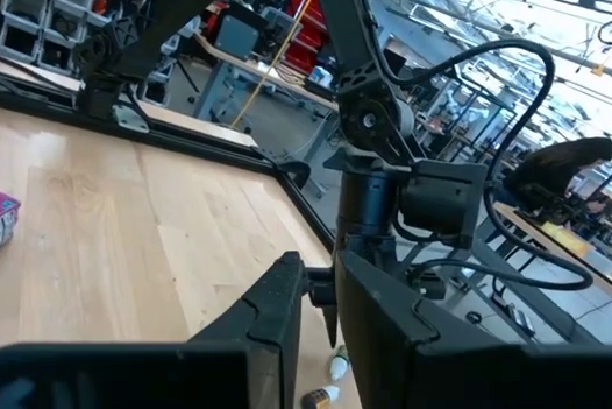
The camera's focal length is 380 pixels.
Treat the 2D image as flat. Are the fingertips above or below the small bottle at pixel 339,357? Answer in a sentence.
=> The fingertips appear above the small bottle at pixel 339,357 in the 2D image.
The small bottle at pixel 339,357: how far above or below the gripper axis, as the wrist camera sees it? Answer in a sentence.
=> You need 257 mm down.
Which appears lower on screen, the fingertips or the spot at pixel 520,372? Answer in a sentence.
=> The spot at pixel 520,372 is lower in the image.
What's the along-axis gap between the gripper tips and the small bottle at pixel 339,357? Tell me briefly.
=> 239 mm along the approach axis.
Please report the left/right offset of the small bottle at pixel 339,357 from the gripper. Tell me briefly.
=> 55 mm right or so.
